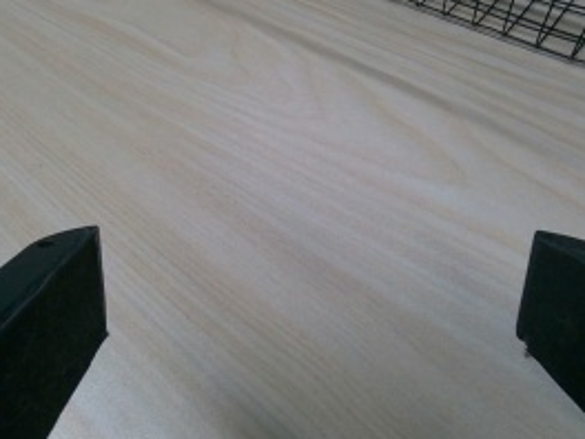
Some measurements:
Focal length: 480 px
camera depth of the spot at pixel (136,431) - 13 cm
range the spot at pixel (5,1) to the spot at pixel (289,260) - 23 cm
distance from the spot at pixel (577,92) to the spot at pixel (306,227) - 11 cm
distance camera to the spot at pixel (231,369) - 14 cm
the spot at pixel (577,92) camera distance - 18 cm
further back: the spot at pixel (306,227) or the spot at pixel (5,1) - The spot at pixel (5,1)
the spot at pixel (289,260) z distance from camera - 15 cm
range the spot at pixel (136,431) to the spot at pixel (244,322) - 4 cm
